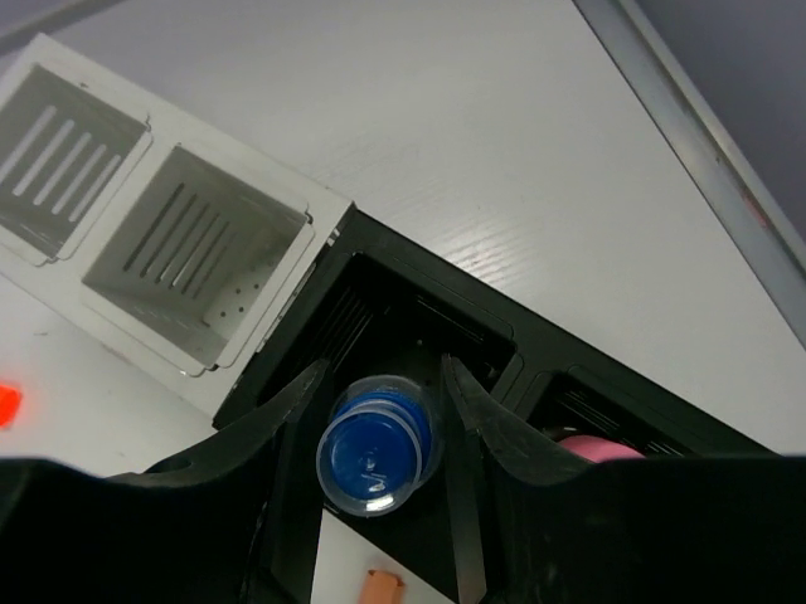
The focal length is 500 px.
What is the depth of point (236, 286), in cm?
32.2
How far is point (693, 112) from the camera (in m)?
0.35
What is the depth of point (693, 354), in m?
0.31
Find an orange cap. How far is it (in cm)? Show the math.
Position in the image: (9, 395)
Opposite edges: (10, 386), (10, 422)
Span in pixels = 422 - 386 = 36 px
Real span ≈ 2.5 cm
Depth = focal length × real span / span in pixels = 500 × 2.5 / 36 = 34.7 cm
